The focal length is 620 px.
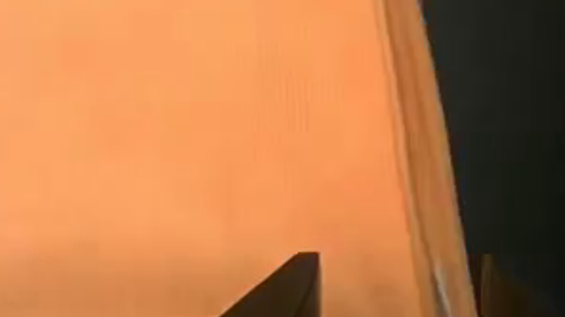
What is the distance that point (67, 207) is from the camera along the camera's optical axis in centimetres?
16.1

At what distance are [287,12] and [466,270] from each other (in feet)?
0.256

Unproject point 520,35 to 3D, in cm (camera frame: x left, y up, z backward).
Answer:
(-5.9, 3.1, -15.0)

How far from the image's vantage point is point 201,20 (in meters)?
0.164

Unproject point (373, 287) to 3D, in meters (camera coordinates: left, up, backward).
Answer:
(-0.020, -0.029, -0.136)

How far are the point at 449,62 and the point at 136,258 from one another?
0.091 metres

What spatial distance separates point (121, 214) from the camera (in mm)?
158

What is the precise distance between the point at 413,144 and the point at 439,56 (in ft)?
0.081

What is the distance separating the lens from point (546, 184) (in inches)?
5.42

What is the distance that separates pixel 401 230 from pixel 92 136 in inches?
3.26

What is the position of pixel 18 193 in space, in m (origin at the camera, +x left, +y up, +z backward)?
(0.067, -0.009, -0.165)

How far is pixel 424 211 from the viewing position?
139mm

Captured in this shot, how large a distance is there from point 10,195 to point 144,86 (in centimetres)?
4.4

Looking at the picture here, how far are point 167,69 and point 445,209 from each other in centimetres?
7.9

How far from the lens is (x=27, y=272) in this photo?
159mm

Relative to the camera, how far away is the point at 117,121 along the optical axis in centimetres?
16.4

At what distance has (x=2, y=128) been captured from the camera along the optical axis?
17.1 cm

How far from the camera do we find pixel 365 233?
140 mm
